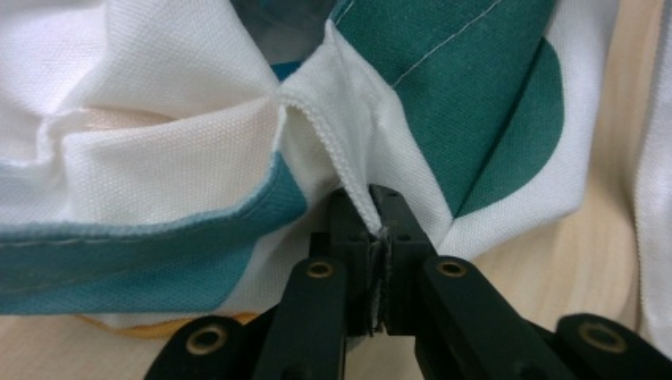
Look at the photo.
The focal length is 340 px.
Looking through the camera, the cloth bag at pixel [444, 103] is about 12.2 cm away.
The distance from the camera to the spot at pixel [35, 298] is 8.5 cm.
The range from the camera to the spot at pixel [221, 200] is 8.8 cm.
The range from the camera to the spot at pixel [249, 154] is 8.6 cm.
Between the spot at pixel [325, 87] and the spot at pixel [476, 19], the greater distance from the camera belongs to the spot at pixel [476, 19].
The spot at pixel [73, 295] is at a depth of 8.6 cm.
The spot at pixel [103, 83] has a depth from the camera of 8.5 cm.
